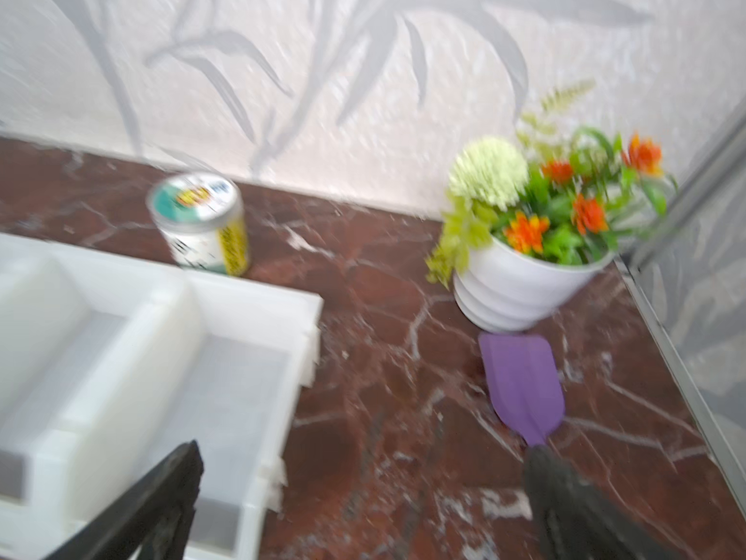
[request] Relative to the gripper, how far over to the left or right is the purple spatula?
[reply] 15.2 cm to the right
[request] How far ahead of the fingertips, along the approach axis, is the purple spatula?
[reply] ~16.1 cm
